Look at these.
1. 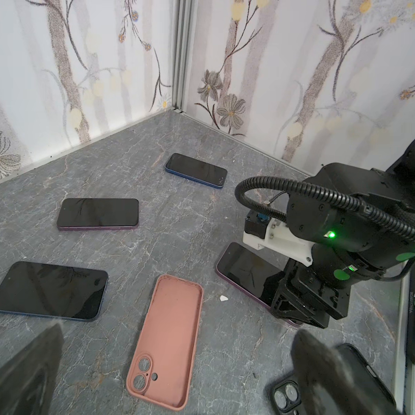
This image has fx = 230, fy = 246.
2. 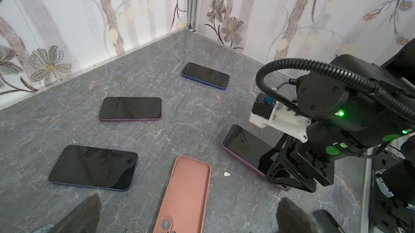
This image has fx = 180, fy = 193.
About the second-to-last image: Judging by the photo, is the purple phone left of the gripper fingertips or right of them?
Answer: left
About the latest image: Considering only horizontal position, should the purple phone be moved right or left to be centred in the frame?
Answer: right
